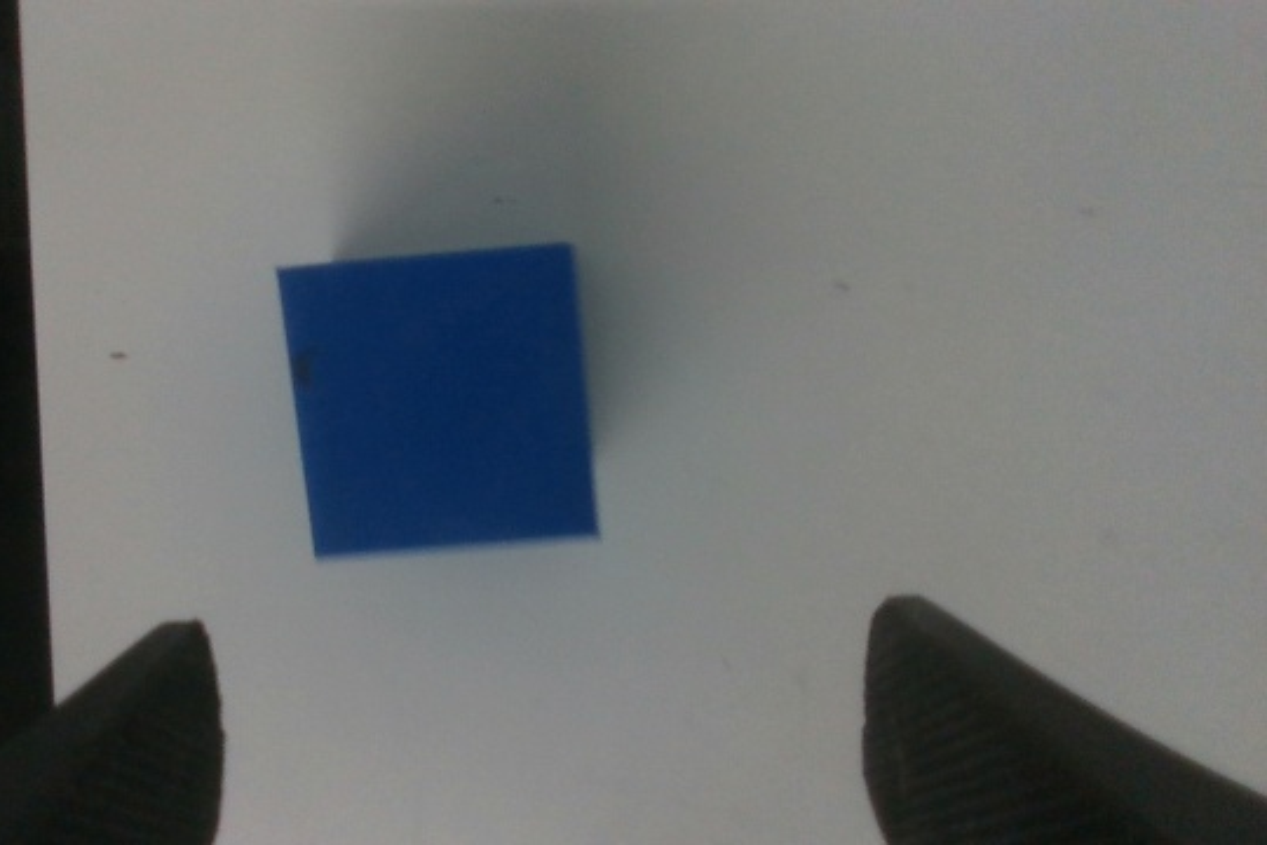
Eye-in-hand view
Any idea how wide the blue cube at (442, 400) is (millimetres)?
around 49 millimetres

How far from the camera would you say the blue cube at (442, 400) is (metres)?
around 0.178 metres

